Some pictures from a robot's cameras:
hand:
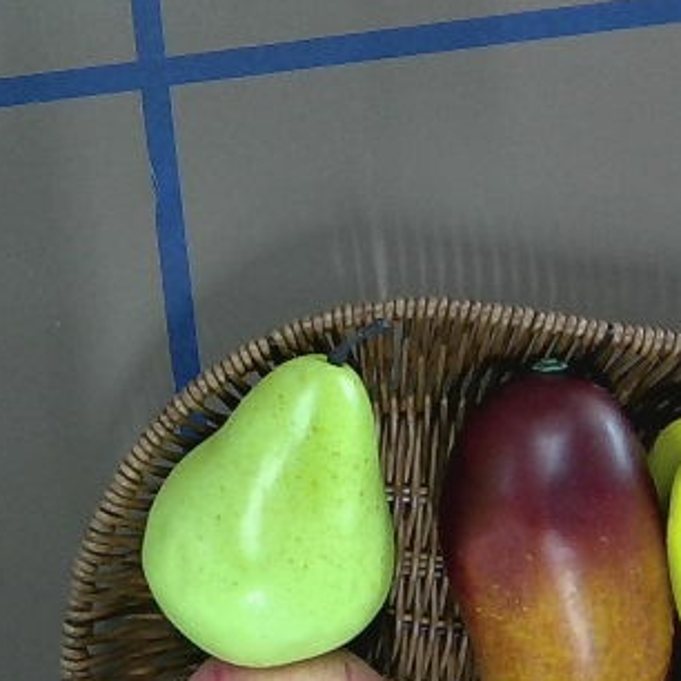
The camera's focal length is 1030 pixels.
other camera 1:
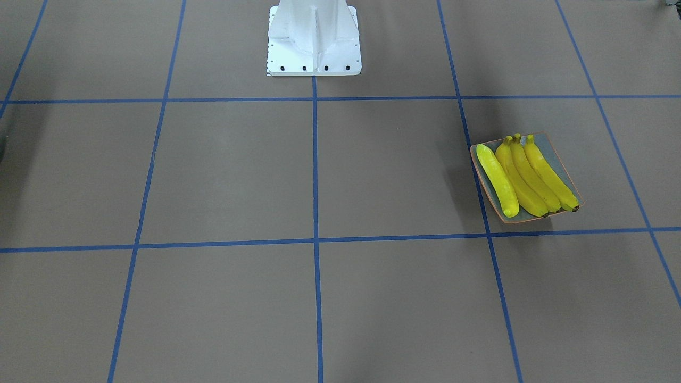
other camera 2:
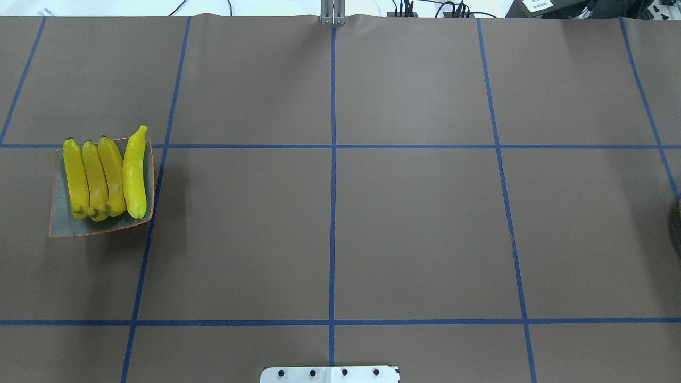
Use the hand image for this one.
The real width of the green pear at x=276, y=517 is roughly 7 centimetres.
